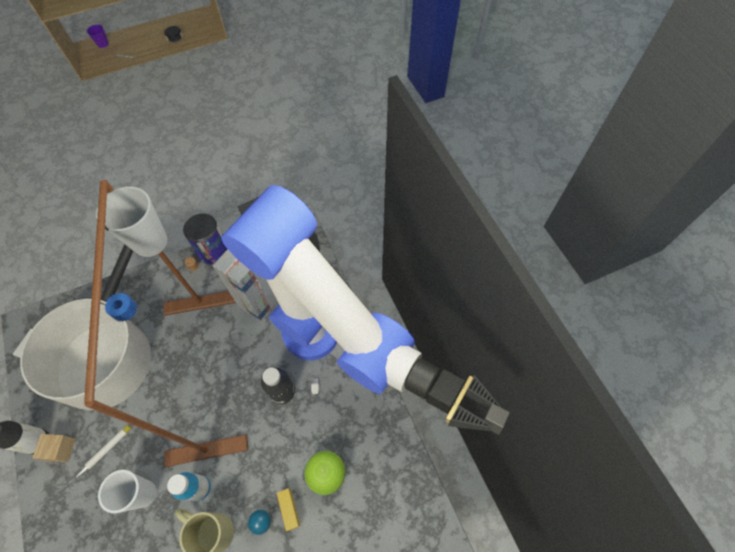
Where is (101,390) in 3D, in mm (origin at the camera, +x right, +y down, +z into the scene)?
(-500, 215, 901)

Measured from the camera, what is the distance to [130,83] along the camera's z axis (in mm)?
2285

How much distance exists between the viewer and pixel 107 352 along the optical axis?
40.46 inches

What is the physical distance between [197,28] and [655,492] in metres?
2.697

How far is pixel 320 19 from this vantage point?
2.478 meters

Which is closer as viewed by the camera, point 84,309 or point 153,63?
point 84,309

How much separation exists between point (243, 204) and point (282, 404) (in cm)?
44.9

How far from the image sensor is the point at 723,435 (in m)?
1.533

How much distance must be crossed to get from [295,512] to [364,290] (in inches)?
39.08

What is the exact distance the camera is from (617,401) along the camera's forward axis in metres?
1.585

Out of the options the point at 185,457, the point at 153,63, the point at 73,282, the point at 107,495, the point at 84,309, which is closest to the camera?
the point at 107,495

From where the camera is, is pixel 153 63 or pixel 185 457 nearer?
pixel 185 457

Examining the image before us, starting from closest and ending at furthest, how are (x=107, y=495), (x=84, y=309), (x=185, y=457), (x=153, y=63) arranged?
(x=107, y=495)
(x=185, y=457)
(x=84, y=309)
(x=153, y=63)

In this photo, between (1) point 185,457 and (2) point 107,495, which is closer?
(2) point 107,495

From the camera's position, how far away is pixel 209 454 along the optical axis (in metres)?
0.925

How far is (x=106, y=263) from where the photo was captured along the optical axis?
6.048ft

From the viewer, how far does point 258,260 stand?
0.655 m

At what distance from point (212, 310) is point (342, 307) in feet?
1.505

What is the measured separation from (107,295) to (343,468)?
579 millimetres

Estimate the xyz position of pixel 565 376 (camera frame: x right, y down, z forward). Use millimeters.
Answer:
(308, 157, 746)

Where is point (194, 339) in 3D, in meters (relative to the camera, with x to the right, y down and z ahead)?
(-0.377, 0.137, 1.044)

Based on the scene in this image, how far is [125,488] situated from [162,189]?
1.411m

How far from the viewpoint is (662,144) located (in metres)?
1.233
